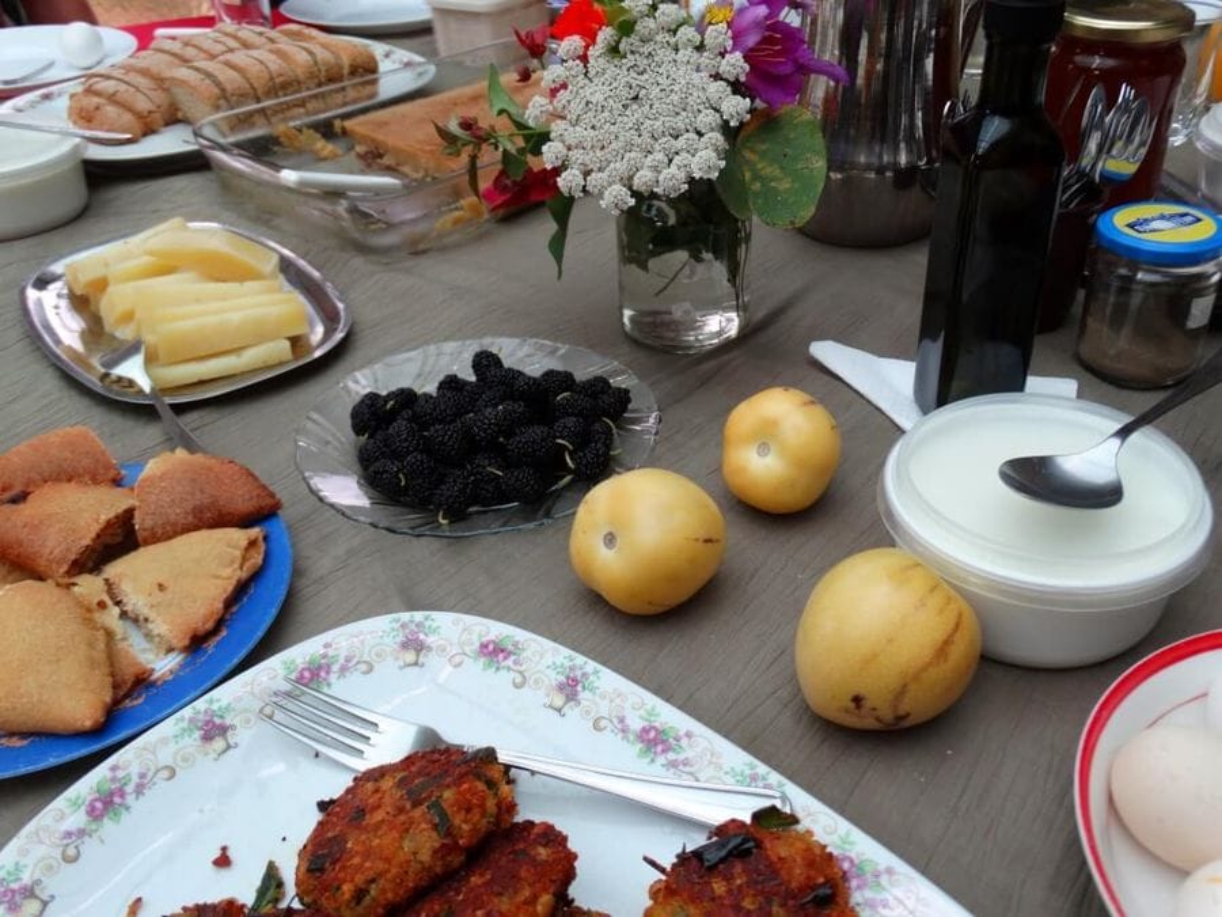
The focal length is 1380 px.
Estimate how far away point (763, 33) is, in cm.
62.9
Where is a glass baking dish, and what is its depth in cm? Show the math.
Location: (333, 167)
Edges: (213, 167), (496, 156)
Apparent size = √((496 − 213)² + (167 − 156)²) = 283 px
Actual size ≈ 18.2 cm
Distance = focal length × actual size ÷ apparent size = 1380 × 18.2 ÷ 283 = 88.7 cm
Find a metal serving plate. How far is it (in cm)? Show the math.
Location: (93, 341)
Edges: (30, 330), (350, 319)
Apparent size = √((350 − 30)² + (330 − 319)²) = 320 px
Actual size ≈ 18.0 cm
Distance = focal length × actual size ÷ apparent size = 1380 × 18.0 ÷ 320 = 77.6 cm
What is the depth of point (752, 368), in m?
0.712
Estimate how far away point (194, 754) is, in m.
0.511
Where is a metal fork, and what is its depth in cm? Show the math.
Location: (406, 736)
Edges: (260, 712), (789, 810)
Apparent size = √((789 − 260)² + (810 − 712)²) = 538 px
Actual size ≈ 19.9 cm
Distance = focal length × actual size ÷ apparent size = 1380 × 19.9 ÷ 538 = 51.0 cm
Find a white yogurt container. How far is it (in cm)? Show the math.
Location: (1044, 544)
Edges: (887, 462), (1188, 582)
Apparent size = √((1188 − 887)² + (582 − 462)²) = 324 px
Actual size ≈ 12.4 cm
Distance = focal length × actual size ÷ apparent size = 1380 × 12.4 ÷ 324 = 52.8 cm
